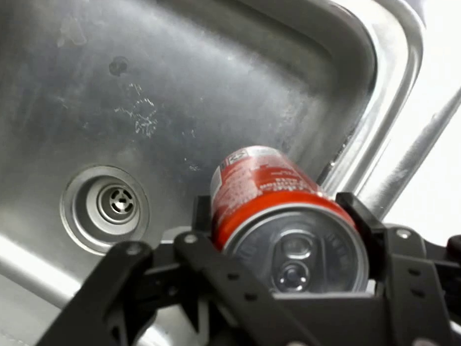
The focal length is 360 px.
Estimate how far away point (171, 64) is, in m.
0.406
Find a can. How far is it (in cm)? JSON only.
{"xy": [285, 230], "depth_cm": 13.3}
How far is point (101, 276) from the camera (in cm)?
10.4
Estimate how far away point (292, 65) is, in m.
0.383
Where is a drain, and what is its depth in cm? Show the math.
Position in the image: (103, 200)
Opposite edges: (64, 224), (143, 192)
Apparent size = √((143 - 64)² + (224 - 192)²) = 85 px
True size ≈ 11.2 cm
Depth = focal length × true size / apparent size = 360 × 11.2 / 85 = 47.4 cm
